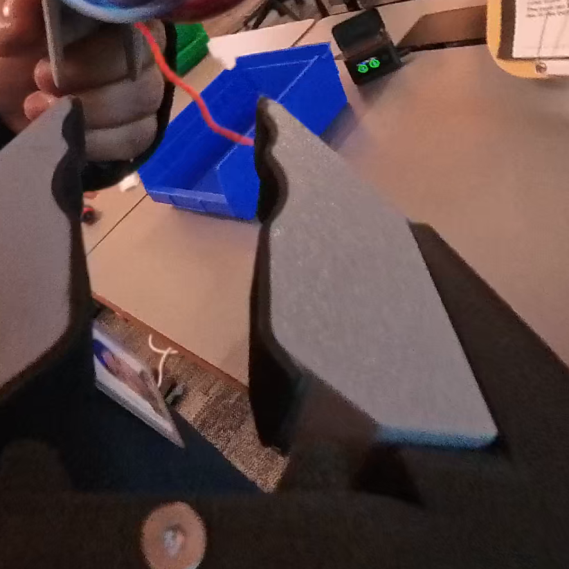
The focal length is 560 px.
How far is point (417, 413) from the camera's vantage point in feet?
0.24

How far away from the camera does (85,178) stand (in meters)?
0.27

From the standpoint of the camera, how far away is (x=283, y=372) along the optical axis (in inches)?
2.98

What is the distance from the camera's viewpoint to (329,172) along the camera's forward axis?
10.7 cm

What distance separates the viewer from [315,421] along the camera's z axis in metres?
0.08

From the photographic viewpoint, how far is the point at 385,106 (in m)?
0.80

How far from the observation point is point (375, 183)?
27.77 inches

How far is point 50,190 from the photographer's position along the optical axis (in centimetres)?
9.2

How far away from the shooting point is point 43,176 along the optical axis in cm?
9.4
